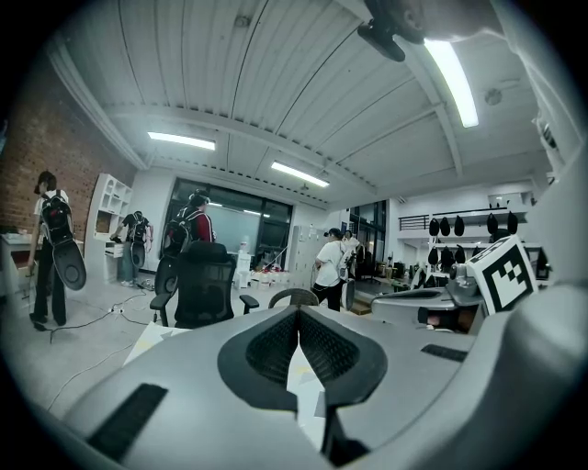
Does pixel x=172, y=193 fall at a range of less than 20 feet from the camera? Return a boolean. True
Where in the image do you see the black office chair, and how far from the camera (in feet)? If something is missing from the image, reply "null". x=204, y=285, 3 feet
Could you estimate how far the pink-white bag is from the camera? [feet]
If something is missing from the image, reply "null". null
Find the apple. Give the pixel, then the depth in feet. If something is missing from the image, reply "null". null
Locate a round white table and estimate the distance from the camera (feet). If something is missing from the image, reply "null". null
